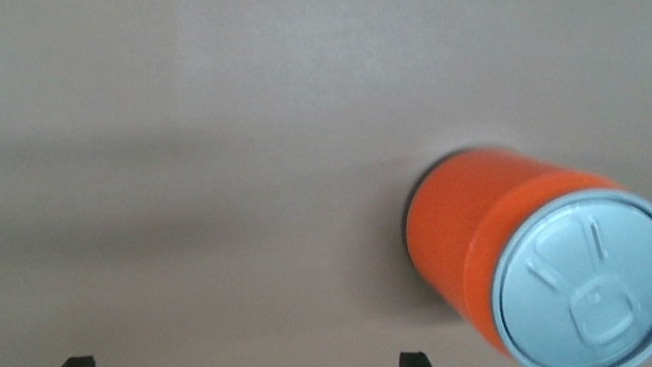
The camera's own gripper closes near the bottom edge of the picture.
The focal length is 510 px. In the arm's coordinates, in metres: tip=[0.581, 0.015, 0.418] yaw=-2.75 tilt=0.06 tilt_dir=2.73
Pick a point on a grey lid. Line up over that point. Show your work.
Grey lid: pixel (590, 274)
Where the gripper would land: (252, 166)
Offset right in the image ≈ 0.270 m
Offset up in the image ≈ -0.063 m
Image right, in the arm's axes = (cos(yaw), sin(yaw)) = (cos(-2.75), sin(-2.75)) = (-0.924, -0.382)
Image up, in the arm's axes = (-sin(yaw), cos(yaw)) = (0.382, -0.924)
Move = offset right × image right + offset up × image up = 0.270 × (-0.924, -0.382) + (-0.063) × (0.382, -0.924) = (-0.274, -0.045) m
Target = tip + move = (0.581, 0.015) + (-0.274, -0.045) = (0.307, -0.030) m
Distance to move = √((-0.274)² + (-0.045)²) = 0.278 m
Lined up already (within 0.02 m)? 0.278 ≥ 0.02, so no
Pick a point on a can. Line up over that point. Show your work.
Can: pixel (563, 265)
Where the gripper would land: (252, 166)
Offset right in the image ≈ 0.248 m
Offset up in the image ≈ -0.055 m
Image right, in the arm's axes = (cos(yaw), sin(yaw)) = (cos(-2.75), sin(-2.75)) = (-0.924, -0.382)
Image up, in the arm's axes = (-sin(yaw), cos(yaw)) = (0.382, -0.924)
Move = offset right × image right + offset up × image up = 0.248 × (-0.924, -0.382) + (-0.055) × (0.382, -0.924) = (-0.250, -0.044) m
Target = tip + move = (0.581, 0.015) + (-0.250, -0.044) = (0.331, -0.029) m
Distance to move = √((-0.250)² + (-0.044)²) = 0.254 m
Lined up already (within 0.02 m)? 0.254 ≥ 0.02, so no
